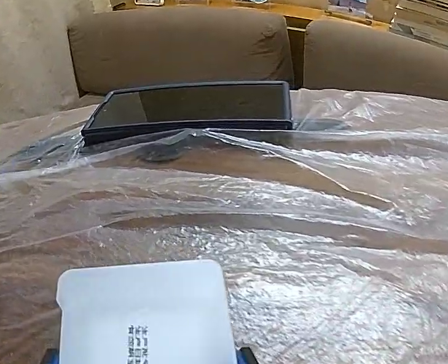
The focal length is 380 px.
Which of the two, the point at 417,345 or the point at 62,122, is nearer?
the point at 417,345

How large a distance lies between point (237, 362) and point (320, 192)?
15.0 cm

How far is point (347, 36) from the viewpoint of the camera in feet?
2.986

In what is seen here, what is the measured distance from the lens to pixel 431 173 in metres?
0.231

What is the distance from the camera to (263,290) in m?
0.174

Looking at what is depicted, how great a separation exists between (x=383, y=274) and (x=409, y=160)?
0.339 feet

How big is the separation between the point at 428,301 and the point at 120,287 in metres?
0.147

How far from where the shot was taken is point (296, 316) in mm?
162

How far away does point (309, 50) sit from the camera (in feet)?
3.247

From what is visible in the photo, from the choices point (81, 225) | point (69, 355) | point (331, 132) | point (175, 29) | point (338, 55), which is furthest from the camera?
point (175, 29)

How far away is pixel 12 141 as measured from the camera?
314 mm

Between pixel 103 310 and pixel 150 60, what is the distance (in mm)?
1307

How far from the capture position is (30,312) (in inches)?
6.77

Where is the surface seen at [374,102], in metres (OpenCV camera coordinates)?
(0.129, -0.071, 0.300)

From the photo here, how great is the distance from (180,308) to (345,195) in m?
0.151

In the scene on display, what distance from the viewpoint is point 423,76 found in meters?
0.821

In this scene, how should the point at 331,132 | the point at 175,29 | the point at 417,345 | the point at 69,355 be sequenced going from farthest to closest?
the point at 175,29, the point at 331,132, the point at 417,345, the point at 69,355

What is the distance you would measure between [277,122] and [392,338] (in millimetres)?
161

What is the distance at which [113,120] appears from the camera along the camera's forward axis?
11.27 inches

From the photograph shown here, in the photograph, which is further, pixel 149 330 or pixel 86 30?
pixel 86 30

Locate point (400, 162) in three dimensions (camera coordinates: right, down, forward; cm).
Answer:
(12.1, -1.9, 24.0)

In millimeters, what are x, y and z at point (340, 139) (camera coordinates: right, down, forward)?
(83, -33, 260)

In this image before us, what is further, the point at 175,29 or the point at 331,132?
the point at 175,29
